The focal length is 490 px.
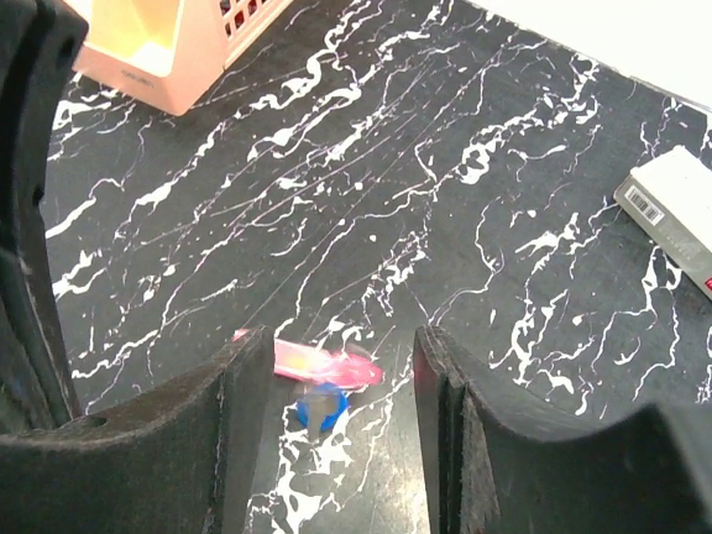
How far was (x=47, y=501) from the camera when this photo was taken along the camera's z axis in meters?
0.046

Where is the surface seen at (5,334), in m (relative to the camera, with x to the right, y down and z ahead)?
(-0.063, 0.012, 0.089)

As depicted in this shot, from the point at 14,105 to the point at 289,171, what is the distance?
310 millimetres

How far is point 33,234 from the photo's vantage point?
0.331 feet

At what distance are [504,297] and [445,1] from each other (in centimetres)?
33.1

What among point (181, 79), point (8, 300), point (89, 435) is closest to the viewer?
point (89, 435)

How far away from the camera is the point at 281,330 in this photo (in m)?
0.326

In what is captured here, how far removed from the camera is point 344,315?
33.2cm

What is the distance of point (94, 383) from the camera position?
0.308 metres

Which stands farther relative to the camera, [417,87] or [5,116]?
[417,87]

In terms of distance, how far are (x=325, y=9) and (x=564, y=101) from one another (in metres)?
0.248

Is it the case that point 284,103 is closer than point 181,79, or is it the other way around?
point 181,79

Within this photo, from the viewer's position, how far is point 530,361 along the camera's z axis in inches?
12.53

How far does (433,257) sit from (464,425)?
0.276 metres

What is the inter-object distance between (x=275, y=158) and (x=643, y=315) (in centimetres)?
30.0

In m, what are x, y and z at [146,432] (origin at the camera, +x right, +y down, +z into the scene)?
(-0.029, 0.022, 0.066)

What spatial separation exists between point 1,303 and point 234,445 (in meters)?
0.051

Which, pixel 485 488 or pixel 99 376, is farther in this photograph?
pixel 99 376

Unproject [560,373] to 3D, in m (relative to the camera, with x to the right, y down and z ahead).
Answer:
(0.135, 0.070, 0.314)

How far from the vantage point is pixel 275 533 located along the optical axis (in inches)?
10.60

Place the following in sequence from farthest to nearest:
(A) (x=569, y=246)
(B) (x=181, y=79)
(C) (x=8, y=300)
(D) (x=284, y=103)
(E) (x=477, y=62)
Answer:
1. (E) (x=477, y=62)
2. (D) (x=284, y=103)
3. (B) (x=181, y=79)
4. (A) (x=569, y=246)
5. (C) (x=8, y=300)

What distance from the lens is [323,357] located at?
31.6cm

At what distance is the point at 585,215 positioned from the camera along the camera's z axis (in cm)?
37.4
